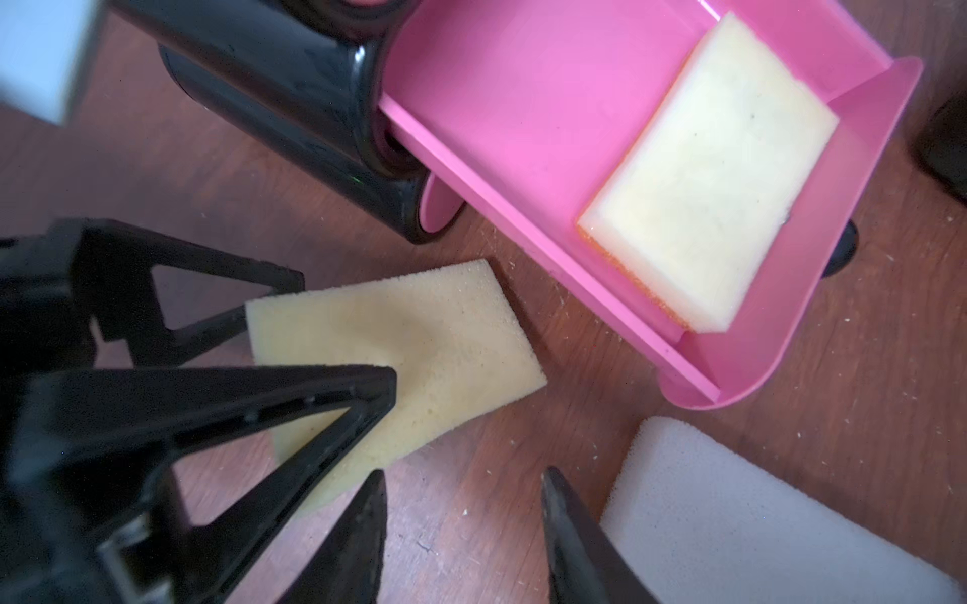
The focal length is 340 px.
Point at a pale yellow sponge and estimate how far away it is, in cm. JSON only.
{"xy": [717, 172], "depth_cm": 14.3}
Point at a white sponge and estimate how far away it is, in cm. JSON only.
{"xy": [733, 503], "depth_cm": 14.0}
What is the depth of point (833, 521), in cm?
13.8
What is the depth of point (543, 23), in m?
0.156
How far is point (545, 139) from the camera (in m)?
0.150
